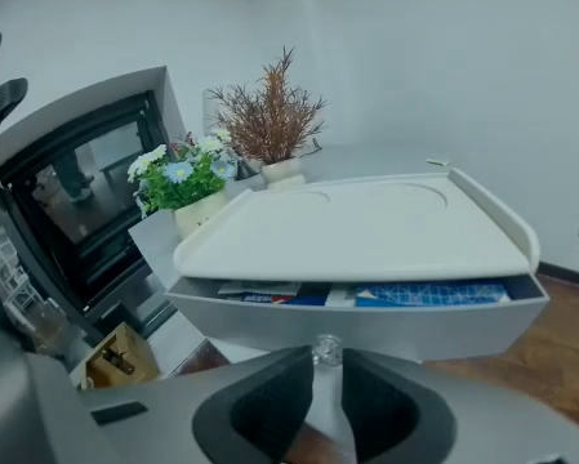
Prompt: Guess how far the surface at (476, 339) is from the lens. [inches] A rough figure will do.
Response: Approx. 3 in.

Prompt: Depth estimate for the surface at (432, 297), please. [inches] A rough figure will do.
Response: Approx. 3 in.

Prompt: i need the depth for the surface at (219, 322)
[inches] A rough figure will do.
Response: Approx. 5 in.

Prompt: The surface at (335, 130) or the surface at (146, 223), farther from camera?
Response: The surface at (335, 130).

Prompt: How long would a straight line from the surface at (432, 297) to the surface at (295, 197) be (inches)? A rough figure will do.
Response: Approx. 6 in.

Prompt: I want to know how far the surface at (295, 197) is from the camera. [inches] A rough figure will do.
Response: Approx. 8 in.

